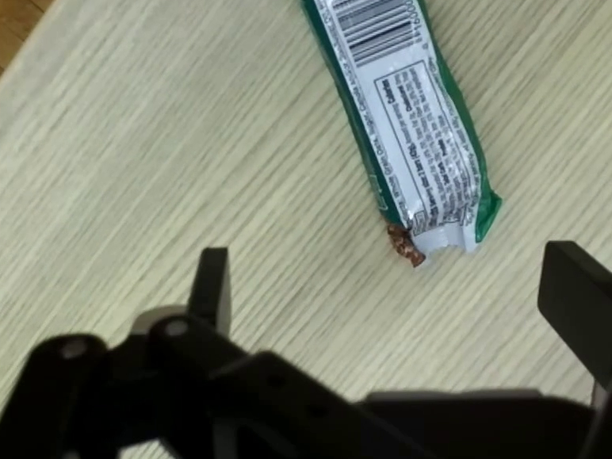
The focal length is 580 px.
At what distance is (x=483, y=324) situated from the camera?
245mm

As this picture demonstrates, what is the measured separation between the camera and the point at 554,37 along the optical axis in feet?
0.740

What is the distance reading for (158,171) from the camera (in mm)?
233

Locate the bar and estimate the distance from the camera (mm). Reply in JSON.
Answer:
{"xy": [395, 89], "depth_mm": 203}

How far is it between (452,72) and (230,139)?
0.300 ft

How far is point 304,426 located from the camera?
0.268 feet

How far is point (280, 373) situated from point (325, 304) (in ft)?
0.495

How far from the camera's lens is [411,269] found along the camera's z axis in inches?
9.49

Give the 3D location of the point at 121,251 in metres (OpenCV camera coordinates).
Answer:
(-0.077, 0.009, 0.238)

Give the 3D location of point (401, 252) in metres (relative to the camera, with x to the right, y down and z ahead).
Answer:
(0.036, 0.009, 0.224)

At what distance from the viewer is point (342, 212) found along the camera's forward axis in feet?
0.776

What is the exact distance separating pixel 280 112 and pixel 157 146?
0.052 meters

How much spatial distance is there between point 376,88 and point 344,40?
2.0 cm

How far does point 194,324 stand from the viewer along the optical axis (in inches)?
4.43

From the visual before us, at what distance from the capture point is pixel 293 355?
24.7 centimetres

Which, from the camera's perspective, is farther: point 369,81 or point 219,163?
point 219,163
